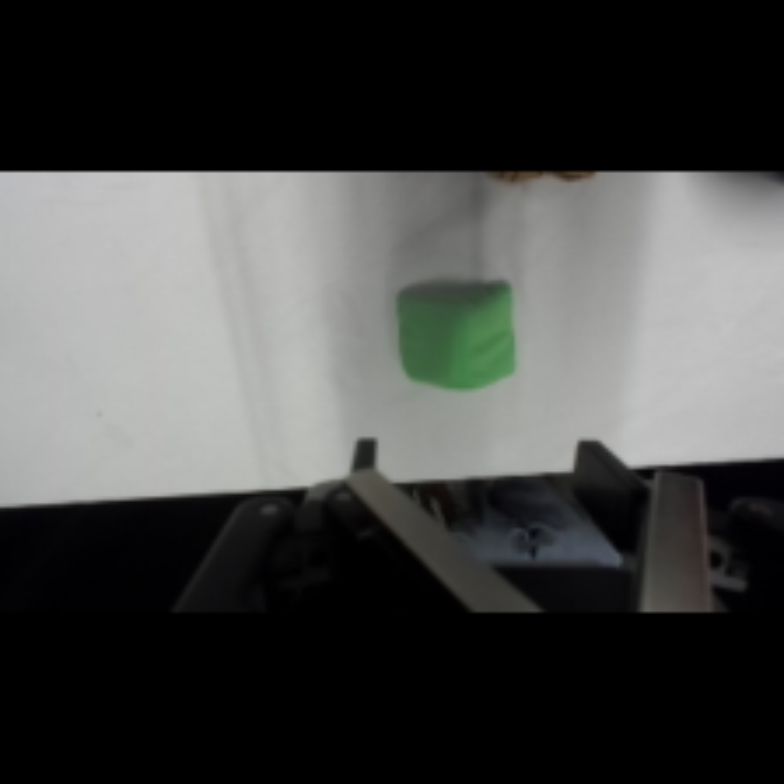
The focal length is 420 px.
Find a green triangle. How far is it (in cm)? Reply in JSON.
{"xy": [456, 334], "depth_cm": 33.8}
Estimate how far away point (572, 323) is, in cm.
38.1
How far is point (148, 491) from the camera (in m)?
0.445
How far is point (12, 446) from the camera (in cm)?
42.4
